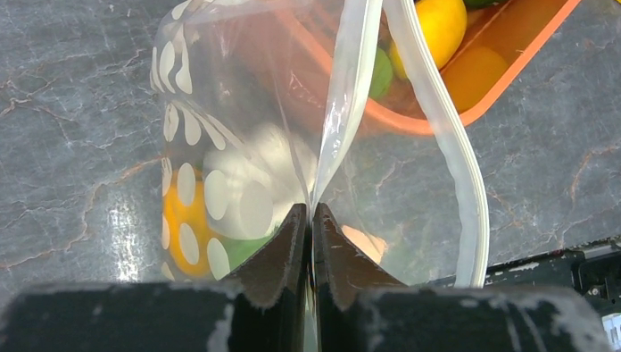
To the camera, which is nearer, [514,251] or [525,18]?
[525,18]

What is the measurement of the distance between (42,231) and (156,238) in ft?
0.29

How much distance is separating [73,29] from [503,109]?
0.47 m

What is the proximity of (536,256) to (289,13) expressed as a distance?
1.467ft

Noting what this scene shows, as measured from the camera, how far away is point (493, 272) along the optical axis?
1.453 feet

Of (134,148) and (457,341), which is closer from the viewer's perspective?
(457,341)

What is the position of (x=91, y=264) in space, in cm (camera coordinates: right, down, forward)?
(-18.1, 7.3, 32.1)

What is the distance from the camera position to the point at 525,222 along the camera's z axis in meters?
0.46

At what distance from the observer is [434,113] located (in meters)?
0.16

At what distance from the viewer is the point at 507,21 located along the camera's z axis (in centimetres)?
34.7

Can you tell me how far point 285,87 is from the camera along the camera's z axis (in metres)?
0.17

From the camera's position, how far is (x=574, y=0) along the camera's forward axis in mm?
287

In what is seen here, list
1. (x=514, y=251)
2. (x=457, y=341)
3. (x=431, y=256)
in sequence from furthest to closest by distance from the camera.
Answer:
(x=514, y=251) → (x=431, y=256) → (x=457, y=341)

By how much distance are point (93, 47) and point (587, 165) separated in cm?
59.0

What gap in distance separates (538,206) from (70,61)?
525 millimetres

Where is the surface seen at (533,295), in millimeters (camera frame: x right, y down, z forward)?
(19, 10, 33)

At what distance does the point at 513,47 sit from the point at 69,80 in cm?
36.4

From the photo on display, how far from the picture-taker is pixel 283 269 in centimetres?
8.6

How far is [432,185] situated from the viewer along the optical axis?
0.43 m

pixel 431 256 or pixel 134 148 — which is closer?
pixel 134 148

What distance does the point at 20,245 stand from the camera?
308 millimetres

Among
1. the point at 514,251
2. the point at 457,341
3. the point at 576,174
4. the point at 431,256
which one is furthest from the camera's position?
the point at 576,174

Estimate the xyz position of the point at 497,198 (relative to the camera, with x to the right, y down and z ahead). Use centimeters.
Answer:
(22.1, 2.7, 45.1)
